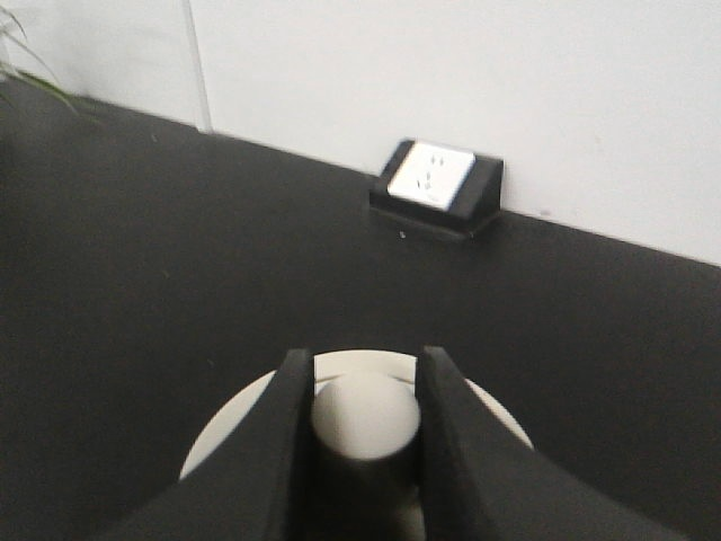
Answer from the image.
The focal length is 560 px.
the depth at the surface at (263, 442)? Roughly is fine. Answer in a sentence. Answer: The distance between the camera and the surface at (263, 442) comes out to 8cm.
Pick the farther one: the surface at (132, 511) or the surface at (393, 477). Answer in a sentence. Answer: Of the two, the surface at (132, 511) and the surface at (393, 477), the farther is the surface at (132, 511).
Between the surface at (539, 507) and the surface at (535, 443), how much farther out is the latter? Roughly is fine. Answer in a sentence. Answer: Relative to the surface at (539, 507), the surface at (535, 443) is further back by 35cm.
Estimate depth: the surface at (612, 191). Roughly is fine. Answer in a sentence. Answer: The camera is separated from the surface at (612, 191) by 62cm.
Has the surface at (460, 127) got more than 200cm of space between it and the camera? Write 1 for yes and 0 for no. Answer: 0
